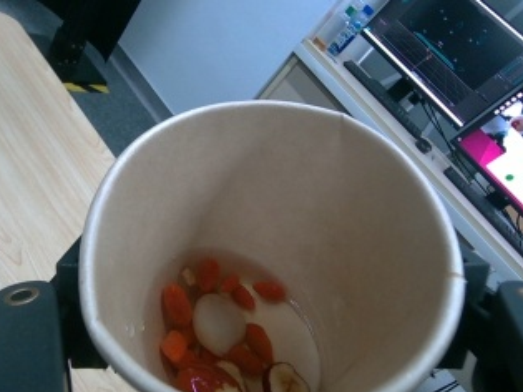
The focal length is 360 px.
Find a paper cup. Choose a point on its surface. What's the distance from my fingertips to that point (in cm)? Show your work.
Where the fingertips would meet: at (251, 220), depth: about 11.2 cm
Paper cup: at (271, 249), depth: about 13.4 cm
Ahead = object depth - fingertip depth = 13.4 - 11.2 = 2.2 cm
Right of the fingertips: about 0.9 cm
Down from the fingertips: about 1.2 cm
Distance = sqrt(ahead^2 + right^2 + down^2) = sqrt(2.2^2 + 0.9^2 + 1.2^2) = 2.7 cm
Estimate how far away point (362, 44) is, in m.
1.759
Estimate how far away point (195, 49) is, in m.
1.589
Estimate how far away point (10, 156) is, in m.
0.408
